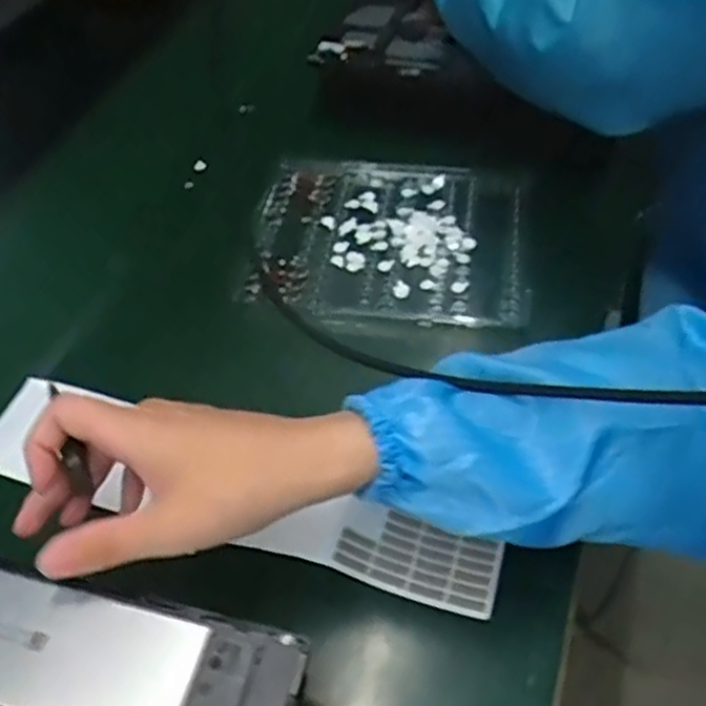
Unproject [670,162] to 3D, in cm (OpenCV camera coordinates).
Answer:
(23.0, -13.8, 54.3)

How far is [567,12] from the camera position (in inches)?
18.51

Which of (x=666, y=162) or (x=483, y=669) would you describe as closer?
(x=483, y=669)

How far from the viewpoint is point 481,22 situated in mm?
555

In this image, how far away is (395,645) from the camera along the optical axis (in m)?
0.377

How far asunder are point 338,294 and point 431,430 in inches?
9.00

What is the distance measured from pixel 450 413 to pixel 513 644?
129mm

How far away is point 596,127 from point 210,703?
1.475ft

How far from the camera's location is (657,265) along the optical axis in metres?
0.644

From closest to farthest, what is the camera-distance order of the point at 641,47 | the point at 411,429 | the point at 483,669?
the point at 411,429
the point at 483,669
the point at 641,47

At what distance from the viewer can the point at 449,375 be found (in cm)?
37.3

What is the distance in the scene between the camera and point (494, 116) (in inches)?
24.06

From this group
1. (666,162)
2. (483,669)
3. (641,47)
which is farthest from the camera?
(666,162)

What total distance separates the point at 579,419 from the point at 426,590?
0.128 metres

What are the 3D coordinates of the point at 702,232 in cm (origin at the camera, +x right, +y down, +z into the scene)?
(27.8, -9.6, 59.8)

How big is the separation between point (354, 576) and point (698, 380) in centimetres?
19.5

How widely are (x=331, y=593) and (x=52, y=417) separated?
166 millimetres

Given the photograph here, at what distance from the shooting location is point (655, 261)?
64.1 cm

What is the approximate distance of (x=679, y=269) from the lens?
0.643 meters

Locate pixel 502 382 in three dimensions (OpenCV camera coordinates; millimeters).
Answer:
(71, 14, 355)

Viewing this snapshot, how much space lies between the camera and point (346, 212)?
0.591m

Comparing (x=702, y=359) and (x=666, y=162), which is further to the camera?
(x=666, y=162)

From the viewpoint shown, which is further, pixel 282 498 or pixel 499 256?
pixel 499 256
